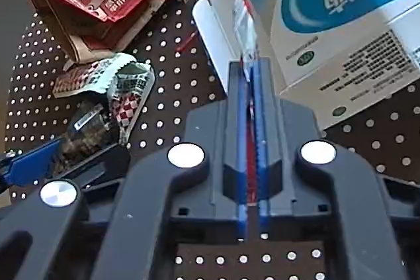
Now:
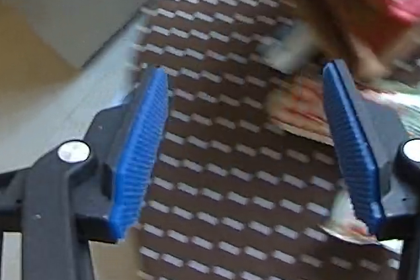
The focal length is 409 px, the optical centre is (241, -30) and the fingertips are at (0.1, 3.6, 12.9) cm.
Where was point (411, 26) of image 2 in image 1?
[130, 23]
